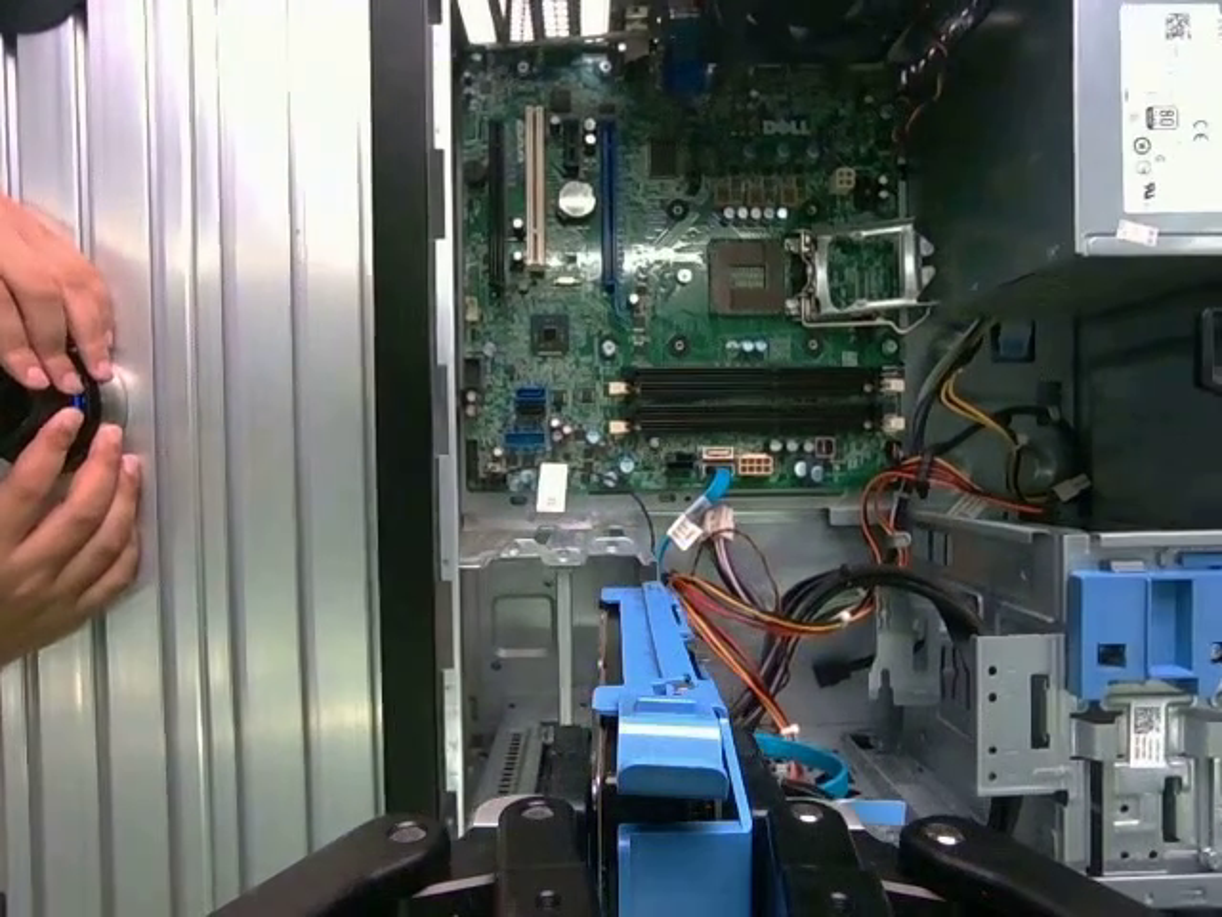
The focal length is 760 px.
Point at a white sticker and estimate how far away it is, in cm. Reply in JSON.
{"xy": [554, 472], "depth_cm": 36.4}
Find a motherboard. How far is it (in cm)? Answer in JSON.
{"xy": [680, 243], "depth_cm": 41.7}
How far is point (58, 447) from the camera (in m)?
0.385
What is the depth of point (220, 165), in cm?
42.8
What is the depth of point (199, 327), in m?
0.430
